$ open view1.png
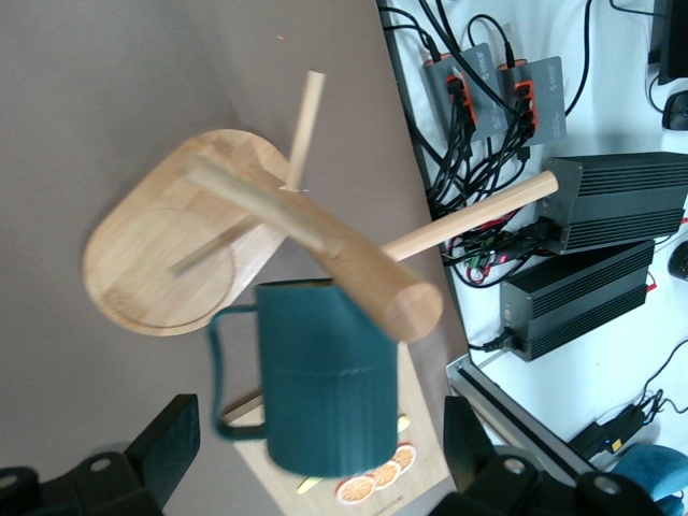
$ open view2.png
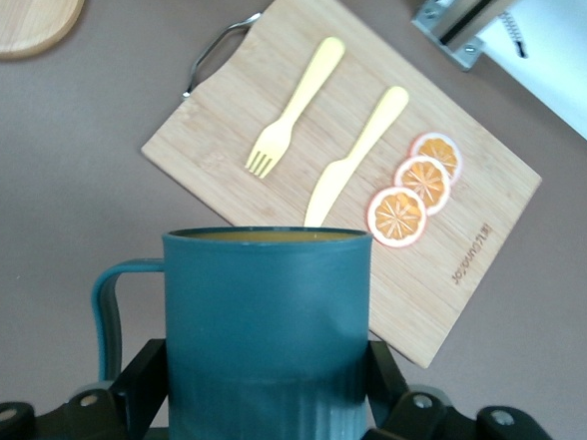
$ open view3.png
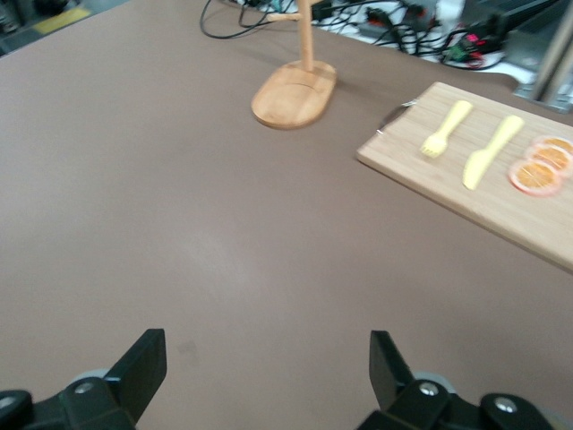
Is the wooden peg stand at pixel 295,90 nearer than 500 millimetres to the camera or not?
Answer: No.
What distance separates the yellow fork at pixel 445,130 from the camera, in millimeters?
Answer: That's 528 millimetres.
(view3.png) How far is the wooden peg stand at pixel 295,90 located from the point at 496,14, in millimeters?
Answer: Approximately 444 millimetres.
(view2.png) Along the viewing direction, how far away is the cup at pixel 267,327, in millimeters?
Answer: 113 millimetres.
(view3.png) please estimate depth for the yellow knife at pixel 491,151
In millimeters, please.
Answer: The camera is 493 millimetres from the yellow knife at pixel 491,151.
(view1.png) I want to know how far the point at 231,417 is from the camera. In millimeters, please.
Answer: Its depth is about 475 millimetres.
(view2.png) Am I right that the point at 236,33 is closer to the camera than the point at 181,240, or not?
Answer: No.
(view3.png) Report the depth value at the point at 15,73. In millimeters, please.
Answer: It's about 869 millimetres away.
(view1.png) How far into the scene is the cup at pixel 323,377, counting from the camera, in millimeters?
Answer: Maybe 201 millimetres.
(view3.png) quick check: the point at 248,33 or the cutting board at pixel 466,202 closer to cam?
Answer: The cutting board at pixel 466,202 is closest.
